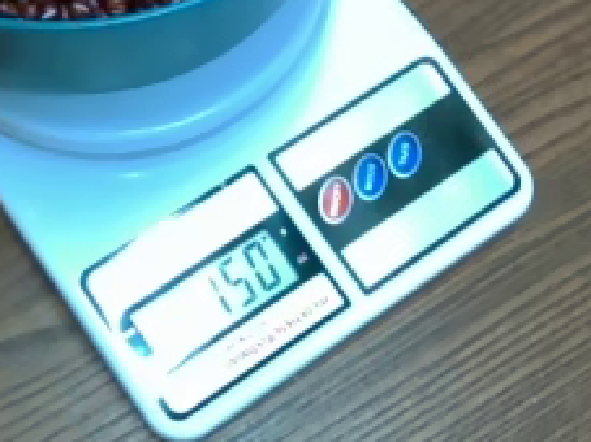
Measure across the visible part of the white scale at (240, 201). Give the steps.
Actual size ≈ 15.0 cm
Edge pixels: (35, 248), (399, 1)
Apparent size = sqrt((399 - 35)^2 + (248 - 1)^2) = 440 px
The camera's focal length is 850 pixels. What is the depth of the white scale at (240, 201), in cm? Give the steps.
Distance from the camera = focal length * actual size / apparent size = 850 * 15.0 / 440 = 29.0 cm
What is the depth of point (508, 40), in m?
0.313
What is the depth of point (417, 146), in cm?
28.0
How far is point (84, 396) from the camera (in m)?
0.276
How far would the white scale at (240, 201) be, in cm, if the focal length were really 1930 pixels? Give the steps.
Distance from the camera = focal length * actual size / apparent size = 1930 * 15.0 / 440 = 65.8 cm
